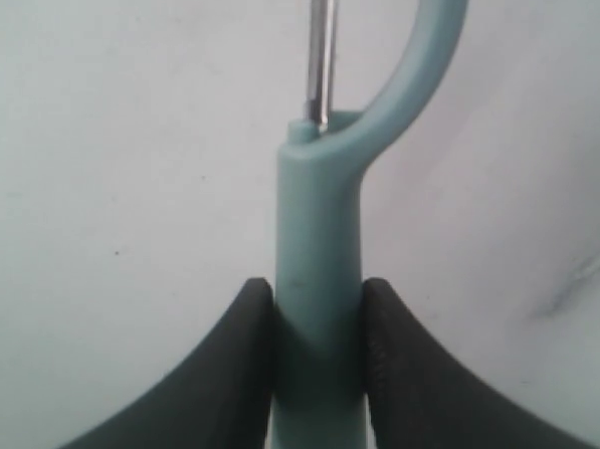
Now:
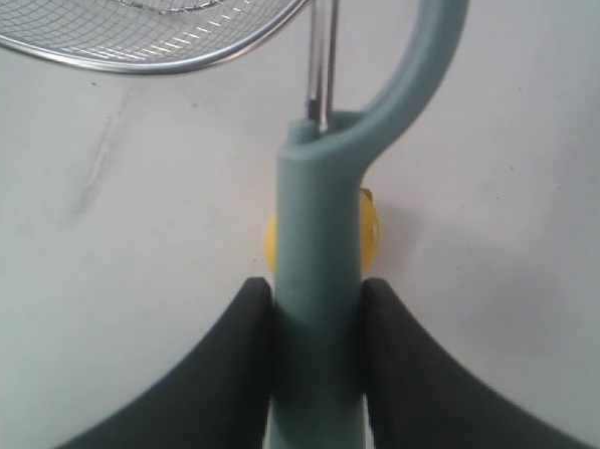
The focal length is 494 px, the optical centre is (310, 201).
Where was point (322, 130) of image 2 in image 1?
moved
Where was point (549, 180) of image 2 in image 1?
out of view
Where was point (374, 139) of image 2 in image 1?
moved
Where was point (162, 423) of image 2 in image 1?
on the gripper
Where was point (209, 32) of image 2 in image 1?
out of view
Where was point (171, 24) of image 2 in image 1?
out of view
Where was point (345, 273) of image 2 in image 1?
moved
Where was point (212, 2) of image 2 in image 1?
out of view
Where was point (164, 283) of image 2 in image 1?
out of view
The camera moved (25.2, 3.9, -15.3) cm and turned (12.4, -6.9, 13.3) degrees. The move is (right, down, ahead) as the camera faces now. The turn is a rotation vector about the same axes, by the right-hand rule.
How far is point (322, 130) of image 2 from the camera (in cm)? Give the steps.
In image 1: it moved, so can't triangulate
Estimated depth ~ 10.7 cm
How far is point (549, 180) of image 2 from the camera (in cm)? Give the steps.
In image 1: out of view, so can't triangulate
Estimated depth ~ 27.6 cm
